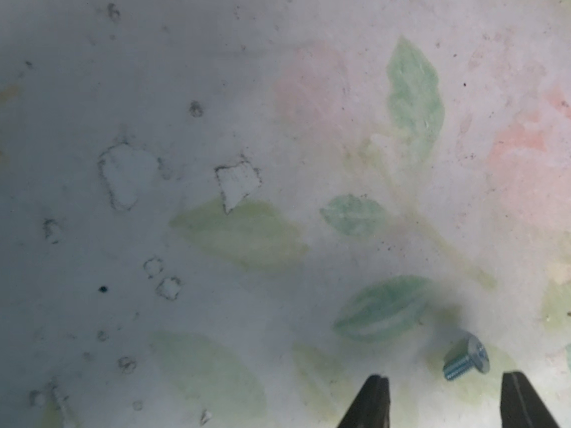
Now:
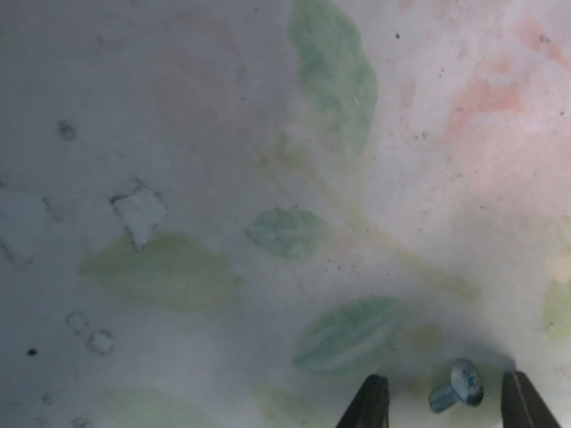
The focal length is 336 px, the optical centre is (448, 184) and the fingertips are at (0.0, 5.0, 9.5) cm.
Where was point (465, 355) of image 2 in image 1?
[477, 335]
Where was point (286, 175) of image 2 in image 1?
[363, 170]
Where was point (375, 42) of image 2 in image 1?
[448, 85]
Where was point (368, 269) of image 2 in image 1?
[412, 253]
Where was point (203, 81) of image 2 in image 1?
[315, 91]
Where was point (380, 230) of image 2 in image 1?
[427, 223]
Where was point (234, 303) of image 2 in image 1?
[296, 267]
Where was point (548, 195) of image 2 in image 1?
[555, 214]
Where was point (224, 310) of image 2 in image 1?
[286, 272]
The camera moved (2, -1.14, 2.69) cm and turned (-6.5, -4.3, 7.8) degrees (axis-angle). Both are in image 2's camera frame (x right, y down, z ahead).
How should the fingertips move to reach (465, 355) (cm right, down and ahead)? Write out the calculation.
Same point in image 1: (477, 335)
Lens distortion: small
Corrected for the turn = (477, 335) rotated by (6.5, 4.3, -7.8) degrees = (518, 286)
Shift in y = 286 − 355 = -69 px
Pixels from centre = 286 − 184 = 102 px
Depth = (focal length × move down − pixels from centre × move ahead) ÷ shift = (336 × (-1.14) − 102 × 2.69) ÷ (-69) = (-383.04 − 274.38) ÷ (-69) = -657.42 ÷ (-69) = 9.5 cm
Right of the camera ≈ 0.5 cm
Down from the camera ≈ 4.5 cm
Offset = (right, down, depth) − fingertips = (0.5, 4.5, 9.5) − (0.0, 5.0, 9.5) = (0.5, -0.5, 0.0) cm
Between the fingers? yes
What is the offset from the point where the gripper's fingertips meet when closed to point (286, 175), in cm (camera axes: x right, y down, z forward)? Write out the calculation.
Same point in image 1: (363, 170)
Lens distortion: small
Corrected for the turn = (363, 170) rotated by (6.5, 4.3, -7.8) degrees = (385, 142)
Shift in x = 385 − 286 = 99 px
Pixels from centre = 385 − 448 = -63 px
Depth = (focal length × move right − pixels from centre × move ahead) ÷ shift = (336 × 2 − (-63) × 2.69) ÷ 99 = (672 − (-169.47)) ÷ 99 = 841.47 ÷ 99 = 8.5 cm
Right of the camera = (x − centre x) × depth ÷ focal length = (286 − 448) × 8.5 ÷ 336 = -4.1 cm
Down from the camera = (y − centre y) × depth ÷ focal length = (175 − 184) × 8.5 ÷ 336 = -0.2 cm
Offset = (right, down, depth) − fingertips = (-4.1, -0.2, 8.5) − (0.0, 5.0, 9.5) = (-4.1, -5.2, -1.0) cm
Between the fingers? no
